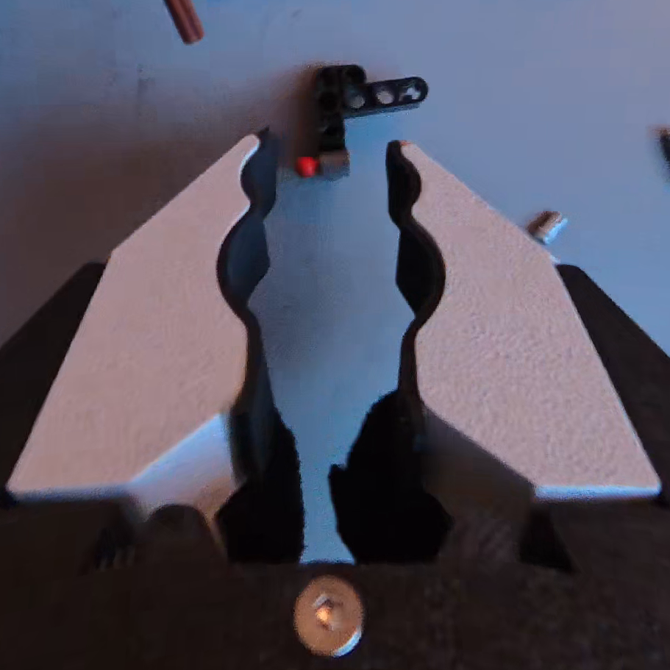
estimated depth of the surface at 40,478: 6.9 cm
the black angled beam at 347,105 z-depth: 14.8 cm
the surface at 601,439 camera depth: 7.2 cm
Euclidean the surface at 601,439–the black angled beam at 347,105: 10.9 cm
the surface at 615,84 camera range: 16.3 cm
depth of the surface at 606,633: 5.5 cm
